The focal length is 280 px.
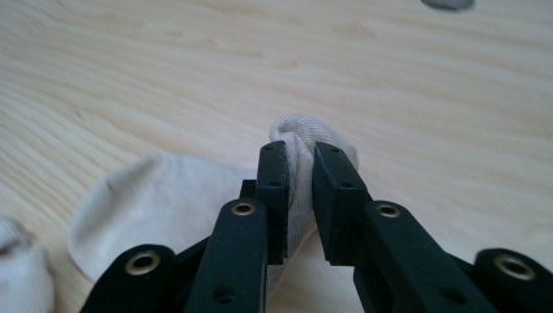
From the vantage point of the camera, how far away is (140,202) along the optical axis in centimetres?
15.2

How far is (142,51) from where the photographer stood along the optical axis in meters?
0.250

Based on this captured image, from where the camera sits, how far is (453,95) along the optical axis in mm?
196

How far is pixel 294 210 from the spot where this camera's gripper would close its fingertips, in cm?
2.0

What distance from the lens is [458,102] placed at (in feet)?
0.629

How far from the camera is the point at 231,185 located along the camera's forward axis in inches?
6.29

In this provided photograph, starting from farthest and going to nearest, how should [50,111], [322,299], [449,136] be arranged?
[50,111] > [449,136] > [322,299]

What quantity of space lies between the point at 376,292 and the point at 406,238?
14 mm

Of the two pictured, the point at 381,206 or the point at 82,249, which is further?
the point at 82,249

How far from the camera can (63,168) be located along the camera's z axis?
0.584 feet

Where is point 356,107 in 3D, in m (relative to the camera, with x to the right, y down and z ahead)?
(0.055, -0.033, 0.194)

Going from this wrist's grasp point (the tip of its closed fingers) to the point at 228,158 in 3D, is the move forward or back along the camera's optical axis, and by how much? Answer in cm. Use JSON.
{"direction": "forward", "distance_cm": 6.2}

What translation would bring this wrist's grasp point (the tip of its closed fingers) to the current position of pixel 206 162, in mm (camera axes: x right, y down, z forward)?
(-50, -3, 58)

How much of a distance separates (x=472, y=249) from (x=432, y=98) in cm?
10.5

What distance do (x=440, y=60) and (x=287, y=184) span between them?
0.676 feet

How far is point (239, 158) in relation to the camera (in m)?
0.174

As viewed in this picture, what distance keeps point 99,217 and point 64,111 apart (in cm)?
12.1

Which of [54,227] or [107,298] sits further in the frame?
[54,227]

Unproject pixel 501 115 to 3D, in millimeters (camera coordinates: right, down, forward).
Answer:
(147, -27, 183)

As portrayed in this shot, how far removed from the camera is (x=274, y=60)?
0.230m

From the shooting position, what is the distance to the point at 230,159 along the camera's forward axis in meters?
0.174

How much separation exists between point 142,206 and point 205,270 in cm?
11.2

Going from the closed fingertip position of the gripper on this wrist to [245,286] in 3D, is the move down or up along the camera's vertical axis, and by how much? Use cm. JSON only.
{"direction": "down", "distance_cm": 1.6}

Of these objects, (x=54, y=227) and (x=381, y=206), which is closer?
(x=381, y=206)

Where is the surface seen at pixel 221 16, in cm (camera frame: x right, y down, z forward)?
(-5.4, -13.7, 27.7)

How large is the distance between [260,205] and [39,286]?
0.115 metres

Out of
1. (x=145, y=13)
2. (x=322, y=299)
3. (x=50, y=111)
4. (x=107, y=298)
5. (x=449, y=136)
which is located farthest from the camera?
(x=145, y=13)
